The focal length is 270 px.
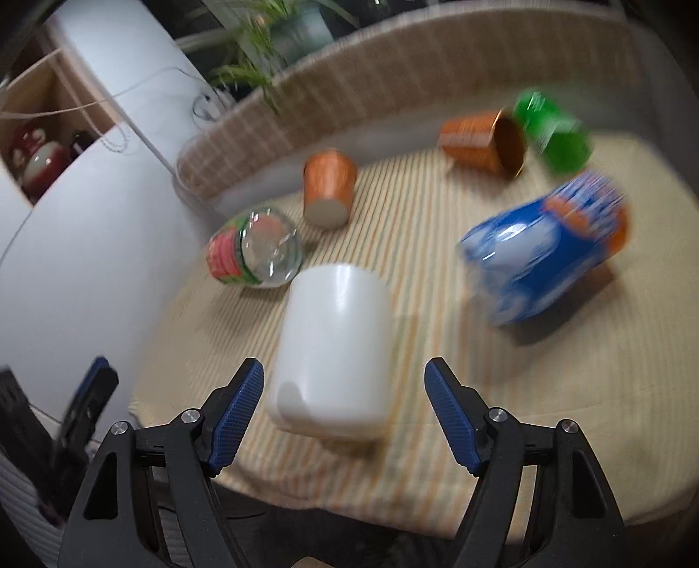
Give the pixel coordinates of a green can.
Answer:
(552, 131)

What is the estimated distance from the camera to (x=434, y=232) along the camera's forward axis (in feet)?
0.78

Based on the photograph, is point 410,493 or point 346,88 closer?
point 410,493

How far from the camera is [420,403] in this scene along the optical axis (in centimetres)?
15.7

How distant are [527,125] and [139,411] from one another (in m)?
0.67

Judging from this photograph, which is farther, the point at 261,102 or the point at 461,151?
the point at 261,102

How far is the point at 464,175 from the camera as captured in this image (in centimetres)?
26.8

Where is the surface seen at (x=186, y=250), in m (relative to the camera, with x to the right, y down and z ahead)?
(-0.378, -0.096, 0.564)

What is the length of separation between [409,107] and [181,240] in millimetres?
557

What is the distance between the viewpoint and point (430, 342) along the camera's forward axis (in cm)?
18.0

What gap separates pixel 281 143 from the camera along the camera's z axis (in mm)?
420

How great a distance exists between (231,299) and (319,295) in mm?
237

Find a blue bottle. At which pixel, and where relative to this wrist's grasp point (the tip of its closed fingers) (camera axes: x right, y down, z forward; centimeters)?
(545, 257), offset (10.5, -5.4, -1.8)

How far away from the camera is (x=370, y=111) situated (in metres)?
0.34

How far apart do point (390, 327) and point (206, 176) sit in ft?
1.85

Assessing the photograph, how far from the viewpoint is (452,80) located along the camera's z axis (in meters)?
0.26

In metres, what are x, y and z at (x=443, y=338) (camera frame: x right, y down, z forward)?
(0.069, 0.034, 0.176)

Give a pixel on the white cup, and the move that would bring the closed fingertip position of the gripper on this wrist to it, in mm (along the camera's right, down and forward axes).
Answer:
[334,349], offset (-6, -7, 3)

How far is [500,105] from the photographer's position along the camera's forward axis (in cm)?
26.7

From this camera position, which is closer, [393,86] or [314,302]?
[314,302]
